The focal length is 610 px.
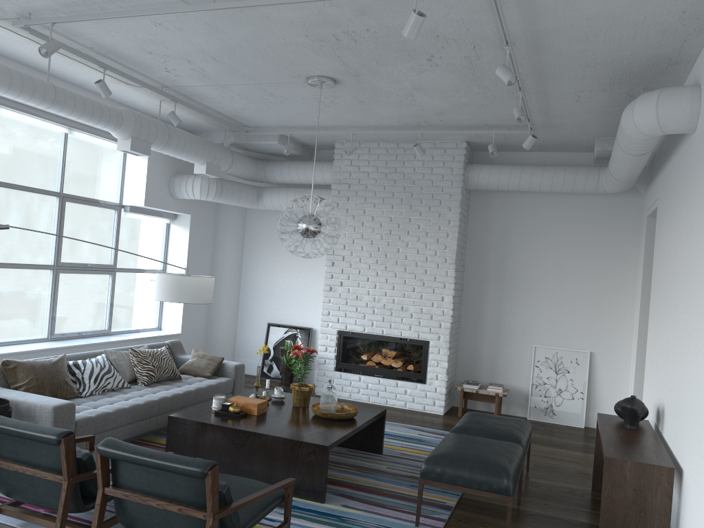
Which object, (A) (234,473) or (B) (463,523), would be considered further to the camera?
(A) (234,473)

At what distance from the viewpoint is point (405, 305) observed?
7338 millimetres

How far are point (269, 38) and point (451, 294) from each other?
3.81m

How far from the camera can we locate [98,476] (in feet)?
9.67

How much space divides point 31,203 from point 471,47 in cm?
2254

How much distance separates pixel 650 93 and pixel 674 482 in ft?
8.28

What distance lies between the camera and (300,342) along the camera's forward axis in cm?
835

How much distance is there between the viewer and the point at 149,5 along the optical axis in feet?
13.1

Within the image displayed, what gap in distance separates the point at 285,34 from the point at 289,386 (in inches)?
177

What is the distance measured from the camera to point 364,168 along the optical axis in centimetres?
757

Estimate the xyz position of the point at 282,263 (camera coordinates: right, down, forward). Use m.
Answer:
(-0.98, 0.00, 8.58)

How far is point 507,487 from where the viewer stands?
12.1 feet

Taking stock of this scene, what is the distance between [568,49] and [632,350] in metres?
4.14

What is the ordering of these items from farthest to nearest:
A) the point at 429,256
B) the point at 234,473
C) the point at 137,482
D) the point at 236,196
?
the point at 236,196, the point at 429,256, the point at 234,473, the point at 137,482

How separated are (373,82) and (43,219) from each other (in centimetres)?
2147

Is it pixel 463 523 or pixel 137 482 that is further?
pixel 463 523

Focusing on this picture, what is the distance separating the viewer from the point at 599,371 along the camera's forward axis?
23.3ft

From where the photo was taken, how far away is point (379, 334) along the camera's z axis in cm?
744

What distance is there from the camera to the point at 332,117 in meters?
6.55

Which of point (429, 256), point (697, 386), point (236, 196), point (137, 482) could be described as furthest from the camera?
point (236, 196)

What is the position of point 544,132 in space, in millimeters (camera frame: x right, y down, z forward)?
(2034, -1394, 6455)

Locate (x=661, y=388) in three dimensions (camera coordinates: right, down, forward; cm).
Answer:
(233, 94, 458)

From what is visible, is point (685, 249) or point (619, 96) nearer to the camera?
point (685, 249)
